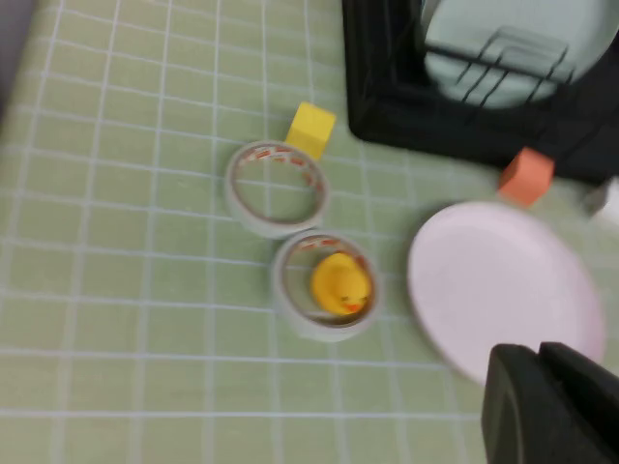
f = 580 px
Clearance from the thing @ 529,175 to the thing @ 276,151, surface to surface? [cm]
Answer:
18.7
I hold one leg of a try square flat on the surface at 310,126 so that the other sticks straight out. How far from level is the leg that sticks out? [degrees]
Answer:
85
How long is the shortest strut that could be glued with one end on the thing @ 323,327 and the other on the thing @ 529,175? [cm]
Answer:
18.4
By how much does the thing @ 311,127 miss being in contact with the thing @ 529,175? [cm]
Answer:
18.4
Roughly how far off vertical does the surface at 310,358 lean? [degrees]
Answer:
90
